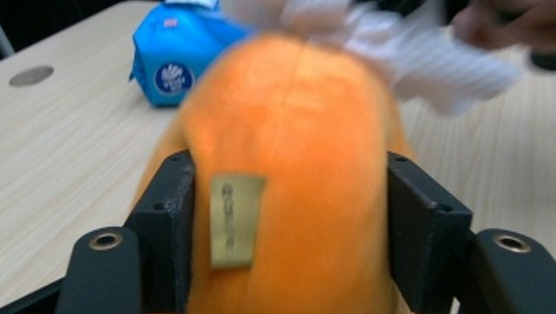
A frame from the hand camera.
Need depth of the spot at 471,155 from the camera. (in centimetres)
That's 26.1 cm.
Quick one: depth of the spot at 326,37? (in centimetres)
Maybe 11.7 cm.
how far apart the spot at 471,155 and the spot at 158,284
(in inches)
roughly 9.7 in
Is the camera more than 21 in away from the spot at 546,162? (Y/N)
N
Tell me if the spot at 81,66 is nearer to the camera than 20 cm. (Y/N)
N
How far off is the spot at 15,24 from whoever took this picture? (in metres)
It's about 1.678 m away.
